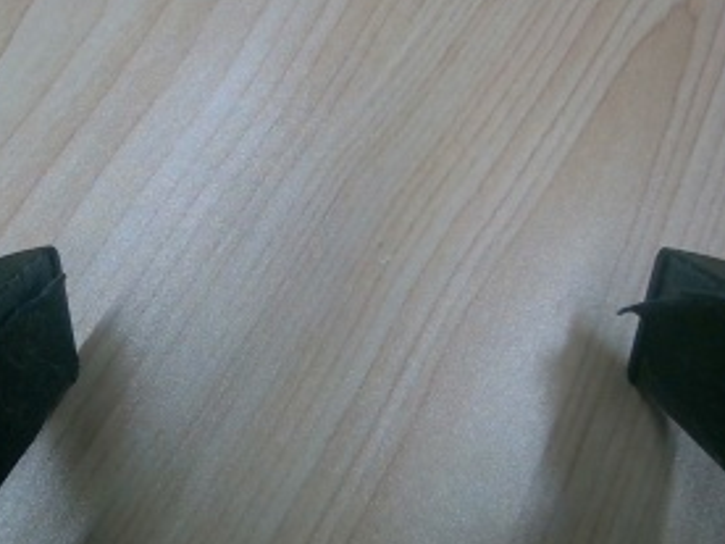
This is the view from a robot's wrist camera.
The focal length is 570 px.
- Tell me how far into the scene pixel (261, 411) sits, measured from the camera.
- around 91 millimetres
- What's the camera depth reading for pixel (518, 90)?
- around 121 millimetres
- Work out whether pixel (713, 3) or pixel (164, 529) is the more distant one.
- pixel (713, 3)
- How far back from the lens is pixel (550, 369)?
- around 98 millimetres
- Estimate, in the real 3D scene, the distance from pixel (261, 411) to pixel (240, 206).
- around 38 millimetres
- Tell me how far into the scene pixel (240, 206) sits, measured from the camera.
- around 105 millimetres
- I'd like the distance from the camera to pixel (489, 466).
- around 91 millimetres
